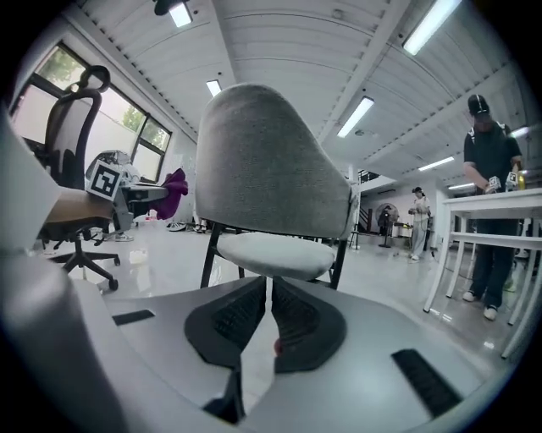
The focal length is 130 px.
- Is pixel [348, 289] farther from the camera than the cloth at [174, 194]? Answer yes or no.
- Yes.
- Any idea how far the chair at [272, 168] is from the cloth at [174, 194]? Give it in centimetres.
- They're about 28 cm apart.
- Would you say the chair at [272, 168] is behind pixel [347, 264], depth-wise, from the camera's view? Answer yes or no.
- No.
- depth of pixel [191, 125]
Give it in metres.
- It's roughly 2.91 m from the lens.
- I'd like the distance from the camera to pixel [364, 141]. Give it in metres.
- I'd estimate 2.77 m.
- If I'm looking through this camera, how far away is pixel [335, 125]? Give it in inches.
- It's about 98 in away.
